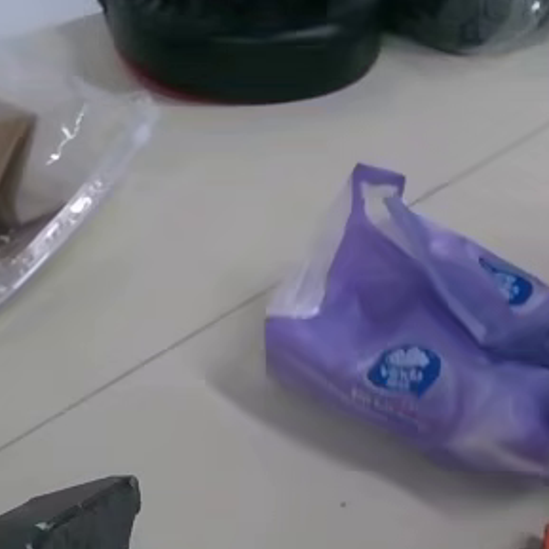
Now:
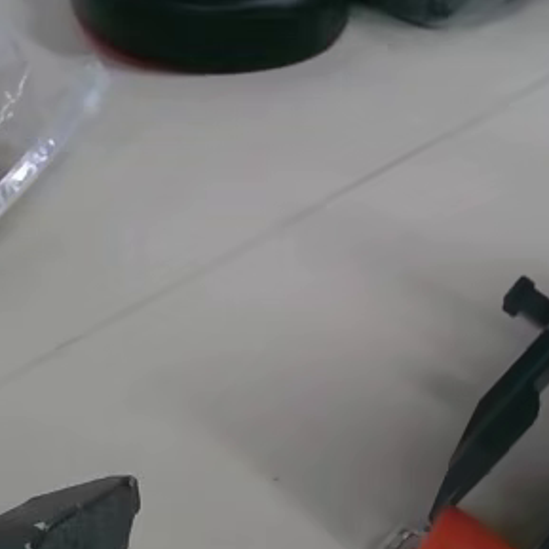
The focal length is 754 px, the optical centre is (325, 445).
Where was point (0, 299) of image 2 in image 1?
[61, 329]
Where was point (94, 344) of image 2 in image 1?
[155, 372]
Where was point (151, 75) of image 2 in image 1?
[192, 107]
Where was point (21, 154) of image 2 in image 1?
[77, 188]
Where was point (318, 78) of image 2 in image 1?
[355, 107]
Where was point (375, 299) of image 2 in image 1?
hidden
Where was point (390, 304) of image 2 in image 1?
hidden
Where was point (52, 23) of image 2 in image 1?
[93, 59]
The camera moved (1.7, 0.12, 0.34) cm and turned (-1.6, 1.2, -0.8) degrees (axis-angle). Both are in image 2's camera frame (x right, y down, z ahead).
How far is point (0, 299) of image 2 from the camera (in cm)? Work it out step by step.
Same point in image 1: (61, 329)
Lens distortion: small
Without the rotation = (61, 329) rotated by (1.6, -1.2, 0.8) degrees = (44, 303)
Disparity in x = 44 - 0 = 44 px
Pixels from centre = 44 - 325 = -281 px
Depth = (focal length × move right - pixels from centre × move ahead) / disparity = (754 × 1.7 - (-281) × 0.34) / 44 = (1281.8 - (-95.54)) / 44 = 1377.34 / 44 = 31.3 cm
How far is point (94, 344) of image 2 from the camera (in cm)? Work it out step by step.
Same point in image 1: (155, 372)
Lens distortion: small
Without the rotation = (155, 372) rotated by (1.6, -1.2, 0.8) degrees = (139, 348)
Disparity in x = 139 - 94 = 45 px
Pixels from centre = 139 - 325 = -186 px
Depth = (focal length × move right - pixels from centre × move ahead) / disparity = (754 × 1.7 - (-186) × 0.34) / 45 = (1281.8 - (-63.24)) / 45 = 1345.04 / 45 = 29.9 cm
